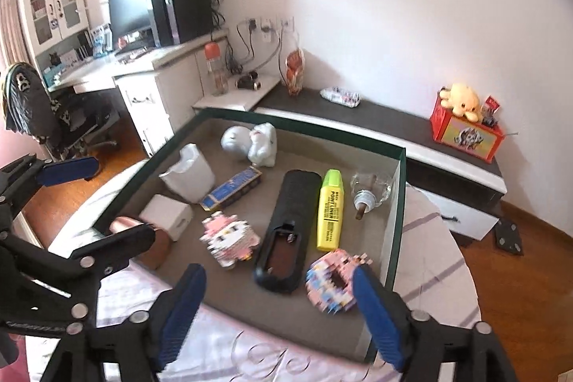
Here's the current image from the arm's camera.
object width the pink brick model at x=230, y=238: 4.4 cm.
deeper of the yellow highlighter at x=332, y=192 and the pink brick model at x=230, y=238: The yellow highlighter.
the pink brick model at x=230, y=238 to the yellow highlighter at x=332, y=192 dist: 12.1 cm.
